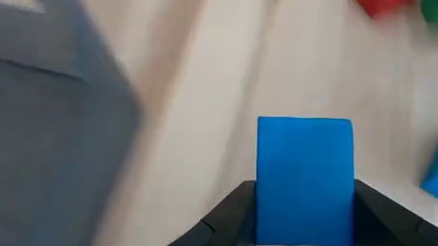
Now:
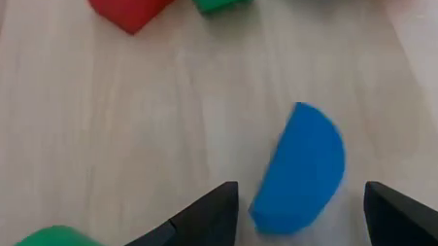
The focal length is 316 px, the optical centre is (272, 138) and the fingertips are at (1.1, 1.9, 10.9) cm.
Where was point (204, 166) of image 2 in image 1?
[406, 128]
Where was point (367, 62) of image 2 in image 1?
out of view
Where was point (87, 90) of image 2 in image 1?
[335, 49]
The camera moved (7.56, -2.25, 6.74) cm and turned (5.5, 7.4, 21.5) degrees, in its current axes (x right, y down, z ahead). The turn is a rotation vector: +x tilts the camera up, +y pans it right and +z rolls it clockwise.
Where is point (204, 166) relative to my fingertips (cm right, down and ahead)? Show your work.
Same point in image 1: (406, 128)
Lens distortion: small
Corrected for the turn = (406, 128) rotated by (-5.5, -7.4, -21.5) degrees = (354, 119)
Parallax in x = 354 - 204 = 150 px
Pixels from centre = 354 - 272 = 82 px
Depth = (focal length × move right - pixels from centre × move ahead) / parallax = (316 × 7.56 - 82 × 6.74) / 150 = (2388.96 - 552.68) / 150 = 1836.28 / 150 = 12.2 cm
Right of the camera = (x - centre x) × depth / focal length = (204 - 272) × 12.2 / 316 = -2.6 cm
Down from the camera = (y - centre y) × depth / focal length = (166 - 138) × 12.2 / 316 = 1.1 cm
Offset = (right, down, depth) - fingertips = (-2.6, 1.1, 12.2) - (1.1, 1.9, 10.9) = (-3.7, -0.8, 1.3) cm
If I closed now, would that point be between the fingertips? no
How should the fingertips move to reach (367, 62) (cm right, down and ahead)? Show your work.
Same point in image 1: out of view, so can't triangulate
Depth by eye ≈ 14.0 cm
Right of the camera = (x - centre x) × depth / focal length = (367 - 272) × 14.0 / 316 = 4.2 cm
Down from the camera = (y - centre y) × depth / focal length = (62 - 138) × 14.0 / 316 = -3.4 cm
Offset = (right, down, depth) - fingertips = (4.2, -3.4, 14.0) - (1.1, 1.9, 10.9) = (3.1, -5.3, 3.1) cm
If I closed now, would that point be between the fingertips? no
